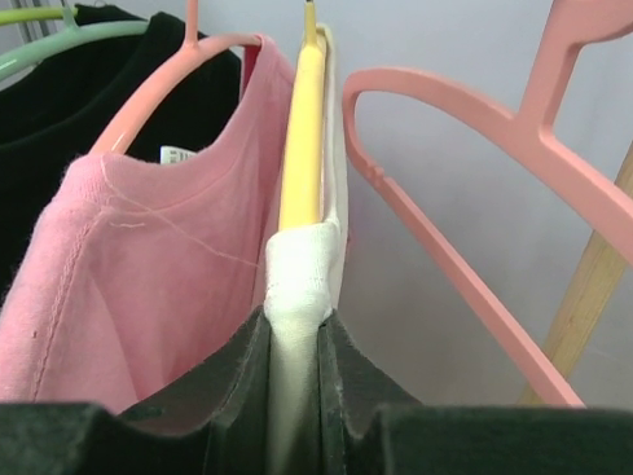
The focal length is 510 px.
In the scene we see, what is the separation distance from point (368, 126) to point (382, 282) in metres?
0.182

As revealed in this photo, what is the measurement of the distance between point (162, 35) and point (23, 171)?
10.8cm

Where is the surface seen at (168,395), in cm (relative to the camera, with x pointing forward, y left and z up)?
(8.3, 2.4, -2.6)

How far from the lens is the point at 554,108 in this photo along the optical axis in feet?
0.652

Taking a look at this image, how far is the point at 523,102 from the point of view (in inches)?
8.28

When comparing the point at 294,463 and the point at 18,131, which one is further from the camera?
the point at 18,131

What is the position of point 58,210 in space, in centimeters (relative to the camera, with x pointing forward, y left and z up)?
(14.7, 7.5, 0.8)

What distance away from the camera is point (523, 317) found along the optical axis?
0.486 metres

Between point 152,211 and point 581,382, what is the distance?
466mm

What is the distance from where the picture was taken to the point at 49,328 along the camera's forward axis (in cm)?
13.6

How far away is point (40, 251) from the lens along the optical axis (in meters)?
0.141

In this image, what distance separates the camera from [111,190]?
0.160 meters

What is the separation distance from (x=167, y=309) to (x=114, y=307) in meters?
0.036

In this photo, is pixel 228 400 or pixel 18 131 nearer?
pixel 228 400

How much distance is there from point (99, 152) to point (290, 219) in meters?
0.071

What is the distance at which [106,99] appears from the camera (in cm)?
25.2

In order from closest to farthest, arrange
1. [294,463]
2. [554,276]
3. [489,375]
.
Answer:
1. [294,463]
2. [554,276]
3. [489,375]

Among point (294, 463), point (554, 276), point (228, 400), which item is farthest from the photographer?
point (554, 276)

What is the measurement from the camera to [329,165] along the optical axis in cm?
16.8

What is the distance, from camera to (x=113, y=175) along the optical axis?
0.161 m

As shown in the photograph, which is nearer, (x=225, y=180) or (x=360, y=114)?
(x=225, y=180)

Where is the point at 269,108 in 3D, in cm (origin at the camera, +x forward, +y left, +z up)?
(28.1, 2.6, 7.1)

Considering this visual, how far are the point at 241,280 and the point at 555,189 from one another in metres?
0.158
